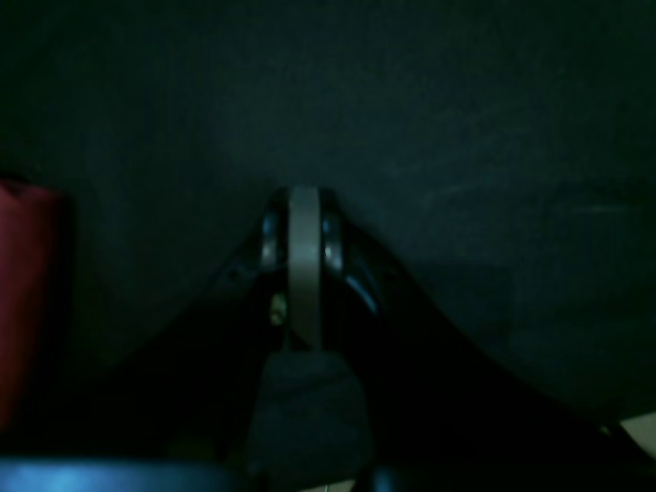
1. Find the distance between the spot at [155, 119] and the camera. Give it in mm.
179 millimetres.
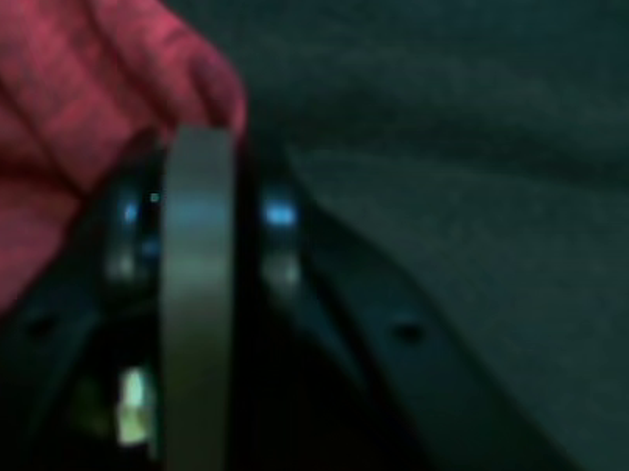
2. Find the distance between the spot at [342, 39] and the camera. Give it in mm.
158 millimetres.
